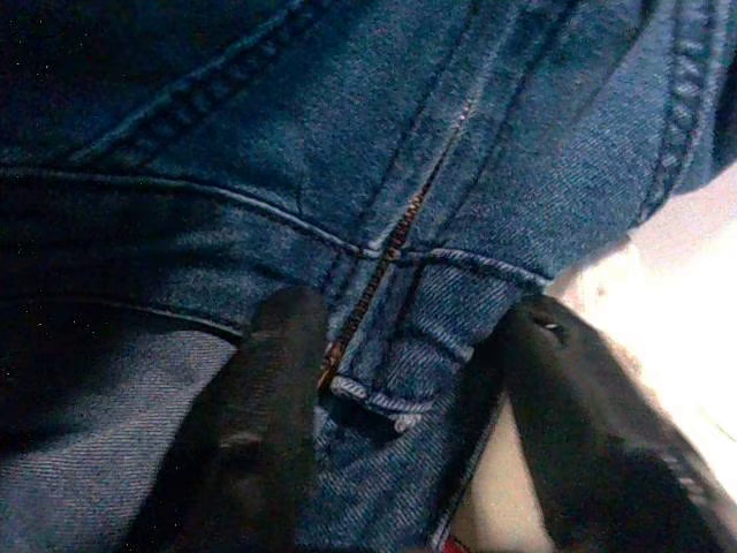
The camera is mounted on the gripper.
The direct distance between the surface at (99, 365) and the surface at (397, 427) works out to 0.07 m.
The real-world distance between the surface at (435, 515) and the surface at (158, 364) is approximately 0.07 m.
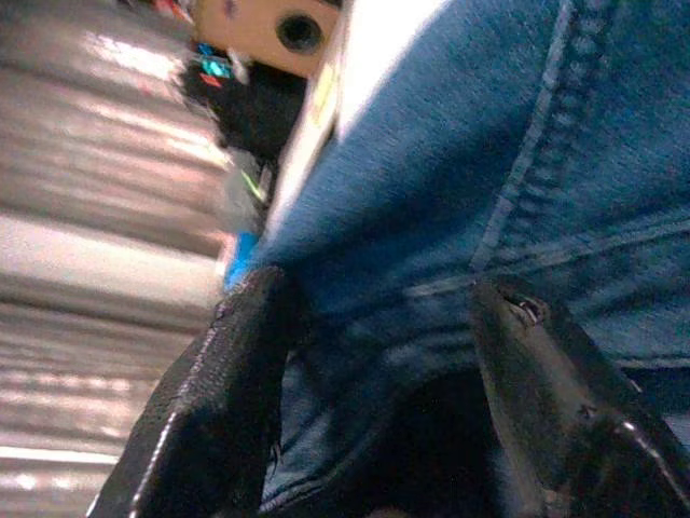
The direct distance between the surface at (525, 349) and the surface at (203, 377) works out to 0.05 m.
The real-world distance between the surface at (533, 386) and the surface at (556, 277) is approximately 0.04 m.
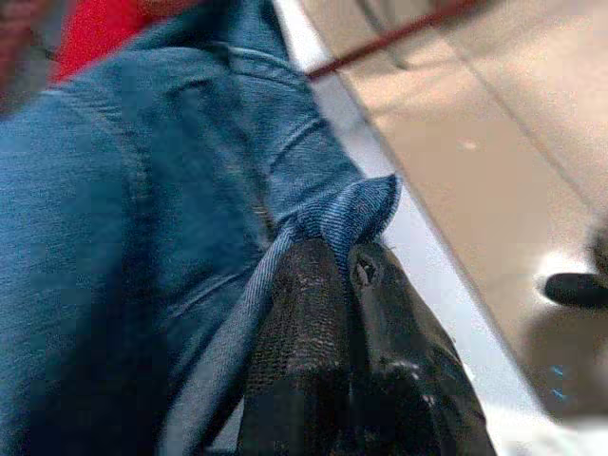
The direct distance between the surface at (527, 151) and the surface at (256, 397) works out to 0.95 m.
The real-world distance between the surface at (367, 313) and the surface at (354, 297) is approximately 0.01 m.
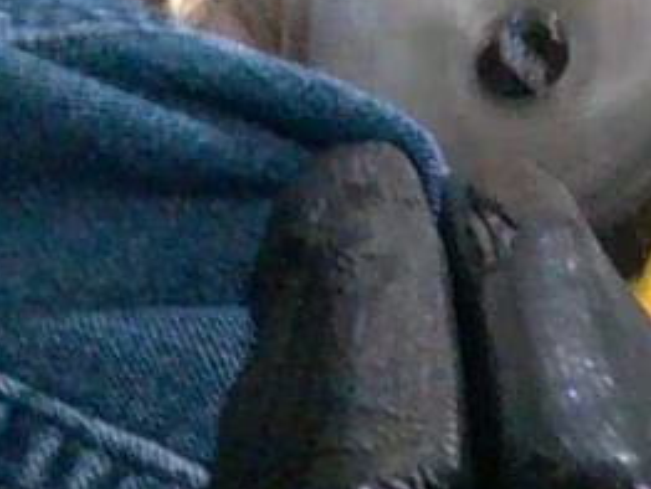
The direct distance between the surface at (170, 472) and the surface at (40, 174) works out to 0.03 m.
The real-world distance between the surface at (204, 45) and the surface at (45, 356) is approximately 0.04 m.
